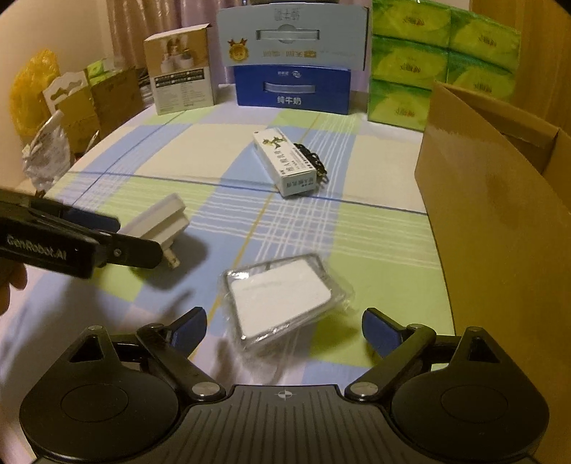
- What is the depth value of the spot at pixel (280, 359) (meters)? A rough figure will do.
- about 0.16 m
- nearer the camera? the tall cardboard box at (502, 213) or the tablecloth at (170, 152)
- the tall cardboard box
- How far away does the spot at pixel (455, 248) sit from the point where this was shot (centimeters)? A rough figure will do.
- about 19 cm
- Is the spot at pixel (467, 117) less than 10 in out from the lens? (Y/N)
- Y
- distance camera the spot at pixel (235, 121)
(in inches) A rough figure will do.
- about 18 in
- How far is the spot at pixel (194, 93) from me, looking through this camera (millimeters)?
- about 494 mm
